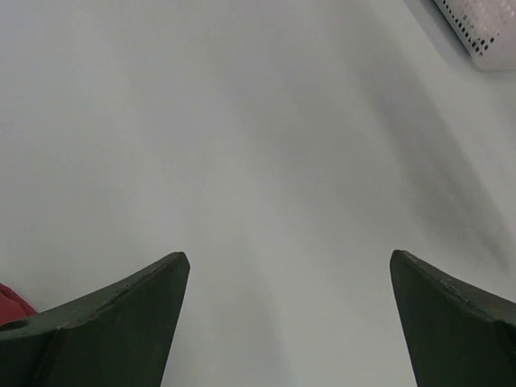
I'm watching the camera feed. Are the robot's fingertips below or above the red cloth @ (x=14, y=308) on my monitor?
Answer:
Above.
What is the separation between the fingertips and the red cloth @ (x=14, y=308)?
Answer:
About 17.5 cm.
